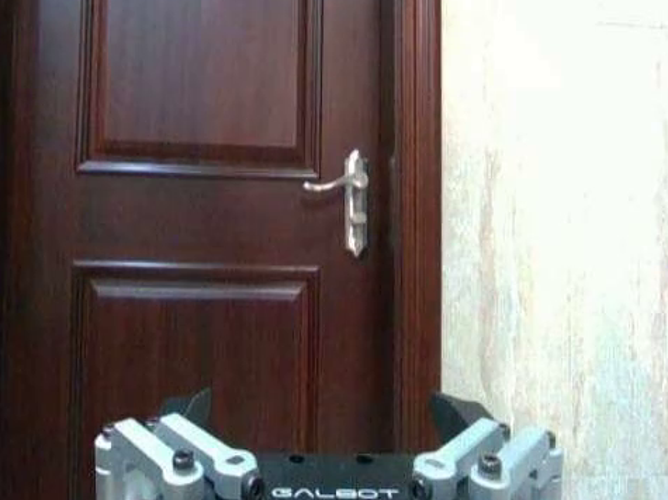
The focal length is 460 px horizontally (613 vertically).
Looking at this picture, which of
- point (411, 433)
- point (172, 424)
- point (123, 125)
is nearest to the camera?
point (172, 424)

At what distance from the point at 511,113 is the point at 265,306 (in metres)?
0.50

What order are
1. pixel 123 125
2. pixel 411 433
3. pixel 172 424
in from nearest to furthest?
pixel 172 424, pixel 411 433, pixel 123 125

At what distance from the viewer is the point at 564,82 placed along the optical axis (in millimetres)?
820

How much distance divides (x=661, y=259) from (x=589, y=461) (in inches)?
11.65

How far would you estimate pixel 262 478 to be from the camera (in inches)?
5.00

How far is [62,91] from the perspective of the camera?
76.8cm

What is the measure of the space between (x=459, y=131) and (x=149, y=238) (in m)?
0.56

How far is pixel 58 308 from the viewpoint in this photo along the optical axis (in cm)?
75.1

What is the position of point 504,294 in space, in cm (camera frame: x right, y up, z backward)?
(28.6, -5.5, -78.2)

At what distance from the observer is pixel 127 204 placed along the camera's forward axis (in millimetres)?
780

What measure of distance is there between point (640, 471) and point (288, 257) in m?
0.66

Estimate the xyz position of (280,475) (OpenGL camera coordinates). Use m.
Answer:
(-0.015, -0.049, -0.130)

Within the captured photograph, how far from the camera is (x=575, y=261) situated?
80.5 cm

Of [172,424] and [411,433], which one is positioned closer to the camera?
[172,424]

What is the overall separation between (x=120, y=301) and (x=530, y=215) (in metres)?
0.72

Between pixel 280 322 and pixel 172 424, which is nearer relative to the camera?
pixel 172 424

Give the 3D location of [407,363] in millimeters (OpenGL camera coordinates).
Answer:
(118, -136, -737)

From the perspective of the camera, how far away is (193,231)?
79.8cm

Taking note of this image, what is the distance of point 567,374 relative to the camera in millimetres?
792

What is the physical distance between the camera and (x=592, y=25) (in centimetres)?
83.4

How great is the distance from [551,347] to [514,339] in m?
0.07

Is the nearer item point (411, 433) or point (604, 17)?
point (411, 433)
